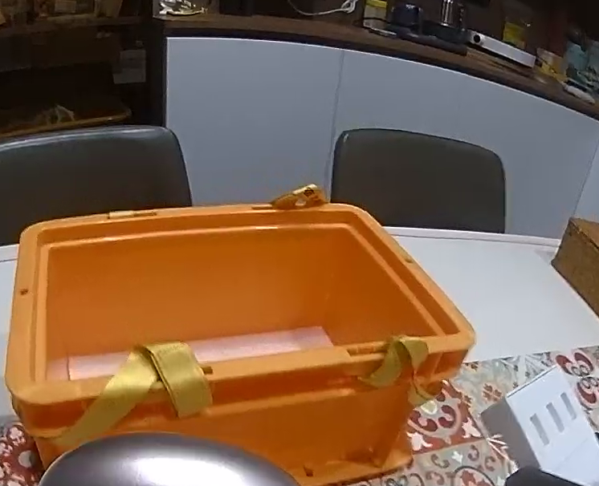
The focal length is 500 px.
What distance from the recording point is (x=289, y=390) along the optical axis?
0.896ft

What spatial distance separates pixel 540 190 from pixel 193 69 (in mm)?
1204

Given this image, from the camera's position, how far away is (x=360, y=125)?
1167mm

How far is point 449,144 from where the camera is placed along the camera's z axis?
2.716 feet

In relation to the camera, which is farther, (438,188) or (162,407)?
(438,188)

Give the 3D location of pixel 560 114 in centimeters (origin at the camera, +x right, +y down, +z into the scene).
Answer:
(87.4, -47.3, 144.5)

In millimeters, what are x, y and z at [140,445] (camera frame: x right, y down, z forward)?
(-31, 41, 89)

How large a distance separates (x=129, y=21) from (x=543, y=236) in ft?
4.91

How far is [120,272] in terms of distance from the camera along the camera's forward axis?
0.38m

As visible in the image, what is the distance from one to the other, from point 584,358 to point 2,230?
0.82 metres

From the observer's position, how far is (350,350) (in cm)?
28.0

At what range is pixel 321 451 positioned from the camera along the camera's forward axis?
33.8 centimetres

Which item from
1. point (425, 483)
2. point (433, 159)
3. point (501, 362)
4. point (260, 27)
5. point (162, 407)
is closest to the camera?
point (162, 407)

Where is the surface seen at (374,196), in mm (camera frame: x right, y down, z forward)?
(119, -76, 771)

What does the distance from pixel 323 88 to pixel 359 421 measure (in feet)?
2.92

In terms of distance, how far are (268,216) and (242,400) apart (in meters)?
0.19

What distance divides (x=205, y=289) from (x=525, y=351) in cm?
41.0

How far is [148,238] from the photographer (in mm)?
378

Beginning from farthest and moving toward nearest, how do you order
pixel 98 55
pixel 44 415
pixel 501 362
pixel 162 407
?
pixel 98 55 → pixel 501 362 → pixel 162 407 → pixel 44 415

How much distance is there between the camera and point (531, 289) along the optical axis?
72.3 centimetres

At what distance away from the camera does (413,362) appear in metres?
0.28

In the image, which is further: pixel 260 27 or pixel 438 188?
pixel 260 27

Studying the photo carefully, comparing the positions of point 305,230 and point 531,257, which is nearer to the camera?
point 305,230
